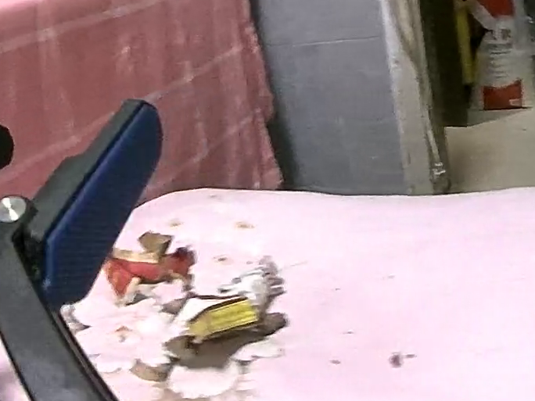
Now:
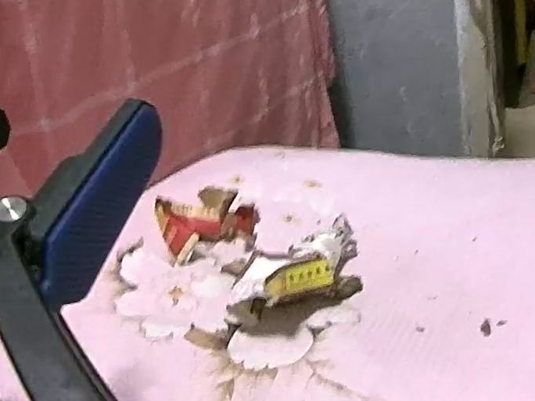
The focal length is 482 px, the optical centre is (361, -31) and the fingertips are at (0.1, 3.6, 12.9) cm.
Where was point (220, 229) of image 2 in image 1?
[158, 271]
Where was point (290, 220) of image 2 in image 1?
[223, 261]
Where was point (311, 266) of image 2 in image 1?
[235, 306]
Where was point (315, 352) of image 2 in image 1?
[242, 382]
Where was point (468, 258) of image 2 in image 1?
[384, 293]
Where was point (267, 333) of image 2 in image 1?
[202, 366]
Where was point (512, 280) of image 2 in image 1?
[426, 313]
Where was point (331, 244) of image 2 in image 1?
[258, 284]
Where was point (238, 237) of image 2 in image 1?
[175, 278]
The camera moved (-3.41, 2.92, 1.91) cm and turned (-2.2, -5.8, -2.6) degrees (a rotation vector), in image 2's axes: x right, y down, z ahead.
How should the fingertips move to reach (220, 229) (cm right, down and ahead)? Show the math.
Same point in image 1: (158, 271)
Lens distortion: too large to triangulate
Depth ≈ 30.3 cm
Right of the camera ≈ -10.3 cm
Down from the camera ≈ 19.0 cm
Offset = (right, down, depth) - fingertips = (-10.3, 19.0, 30.3) - (0.1, 3.6, 12.9) = (-10.4, 15.4, 17.4) cm
Would closing now pinch that exact spot? no
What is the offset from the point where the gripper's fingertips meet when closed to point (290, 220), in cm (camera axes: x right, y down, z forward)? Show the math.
Same point in image 1: (223, 261)
Lens distortion: too large to triangulate
Depth ≈ 33.1 cm
Right of the camera ≈ -5.4 cm
Down from the camera ≈ 19.4 cm
Offset = (right, down, depth) - fingertips = (-5.4, 19.4, 33.1) - (0.1, 3.6, 12.9) = (-5.5, 15.8, 20.2) cm
Would closing now pinch that exact spot? no
